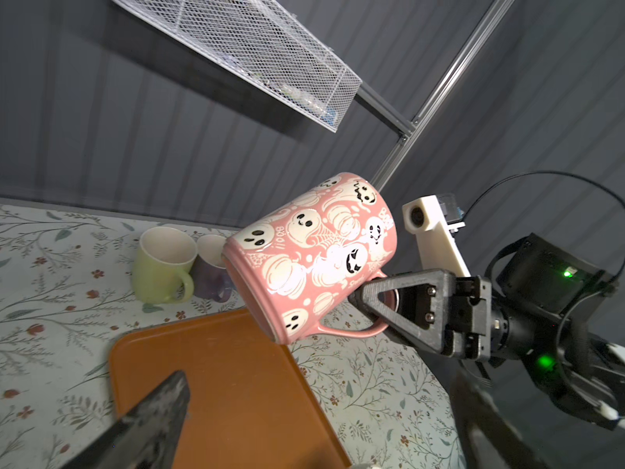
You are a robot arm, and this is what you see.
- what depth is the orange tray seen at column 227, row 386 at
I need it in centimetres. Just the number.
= 40.8
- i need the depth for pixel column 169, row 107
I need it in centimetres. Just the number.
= 50.3
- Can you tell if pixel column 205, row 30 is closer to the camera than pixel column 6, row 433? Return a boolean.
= False
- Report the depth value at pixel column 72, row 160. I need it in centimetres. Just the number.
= 48.5
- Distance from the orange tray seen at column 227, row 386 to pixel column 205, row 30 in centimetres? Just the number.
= 48.5
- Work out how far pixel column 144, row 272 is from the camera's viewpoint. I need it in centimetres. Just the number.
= 40.2
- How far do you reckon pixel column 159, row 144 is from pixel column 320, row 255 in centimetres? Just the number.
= 50.8
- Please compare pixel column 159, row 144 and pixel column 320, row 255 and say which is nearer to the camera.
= pixel column 320, row 255
